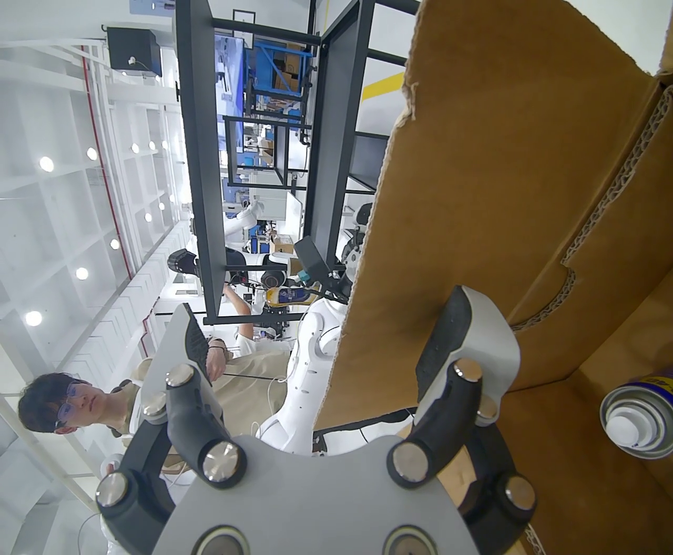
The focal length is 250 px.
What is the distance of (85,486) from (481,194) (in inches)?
199.65

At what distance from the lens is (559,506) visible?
16.1 centimetres

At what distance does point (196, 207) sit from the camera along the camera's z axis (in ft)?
1.920

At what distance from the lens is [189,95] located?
48.0cm

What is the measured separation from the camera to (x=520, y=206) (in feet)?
0.336

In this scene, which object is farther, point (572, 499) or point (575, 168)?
point (572, 499)

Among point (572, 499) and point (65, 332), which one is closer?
point (572, 499)

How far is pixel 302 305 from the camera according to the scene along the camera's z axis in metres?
0.770

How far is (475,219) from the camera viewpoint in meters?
0.101

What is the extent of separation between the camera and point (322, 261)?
35.8 cm

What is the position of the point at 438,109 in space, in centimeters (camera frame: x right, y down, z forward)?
(3.4, -5.4, 7.4)

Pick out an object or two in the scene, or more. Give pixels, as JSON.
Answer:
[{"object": "spray can", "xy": [639, 416]}]

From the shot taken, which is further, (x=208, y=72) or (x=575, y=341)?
(x=208, y=72)

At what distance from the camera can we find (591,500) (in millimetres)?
164

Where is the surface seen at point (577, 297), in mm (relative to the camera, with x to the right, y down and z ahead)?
(158, 7, 153)

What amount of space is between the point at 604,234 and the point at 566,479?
7.13 inches

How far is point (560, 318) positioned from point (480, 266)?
0.347 ft

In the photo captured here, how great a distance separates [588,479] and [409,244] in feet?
0.793
